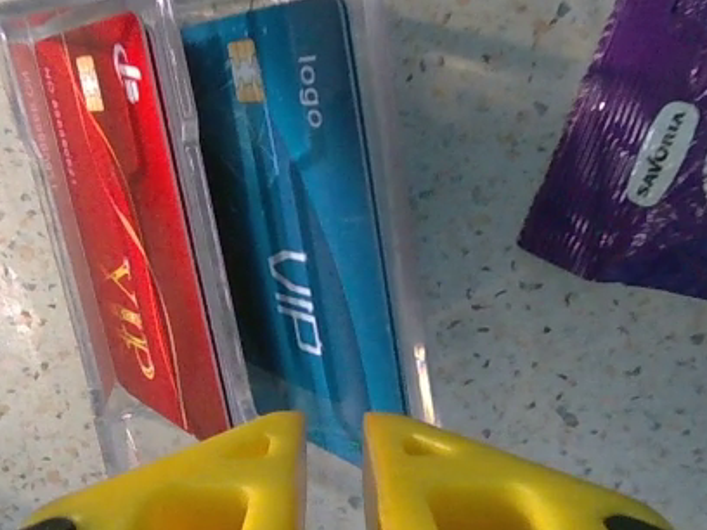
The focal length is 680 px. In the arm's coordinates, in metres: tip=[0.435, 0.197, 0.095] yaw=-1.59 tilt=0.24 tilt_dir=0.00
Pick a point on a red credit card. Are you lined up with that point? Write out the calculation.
Red credit card: pixel (127, 231)
Going straight down, the gripper lands at: (334, 355)
Gap right in the image ≈ -0.042 m
Gap up in the image ≈ 0.017 m
Image right, in the arm's axes = (cos(yaw), sin(yaw)) = (cos(-1.59), sin(-1.59)) = (-0.019, -1.000)
Image up, in the arm's axes = (-sin(yaw), cos(yaw)) = (1.000, -0.019)
Move = gap right * image right + gap up * image up = -0.042 * (-0.019, -1.000) + 0.017 * (1.000, -0.019) = (0.018, 0.042) m
Target = tip + move = (0.435, 0.197) + (0.018, 0.042) = (0.453, 0.239) m
Length of the move = sqrt(0.018^2 + 0.042^2) = 0.046 m
Lined up (within 0.02 m)? 0.046 >= 0.02, so no
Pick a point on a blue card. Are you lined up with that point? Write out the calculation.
Blue card: pixel (274, 73)
Going straight down, the gripper lands at: (334, 355)
Gap right in the image ≈ -0.010 m
Gap up in the image ≈ 0.050 m
Image right, in the arm's axes = (cos(yaw), sin(yaw)) = (cos(-1.59), sin(-1.59)) = (-0.019, -1.000)
Image up, in the arm's axes = (-sin(yaw), cos(yaw)) = (1.000, -0.019)
Move = gap right * image right + gap up * image up = -0.010 * (-0.019, -1.000) + 0.050 * (1.000, -0.019) = (0.050, 0.009) m
Target = tip + move = (0.435, 0.197) + (0.050, 0.009) = (0.485, 0.206) m
Length of the move = sqrt(0.050^2 + 0.009^2) = 0.051 m
Lined up (within 0.02 m)? 0.051 >= 0.02, so no
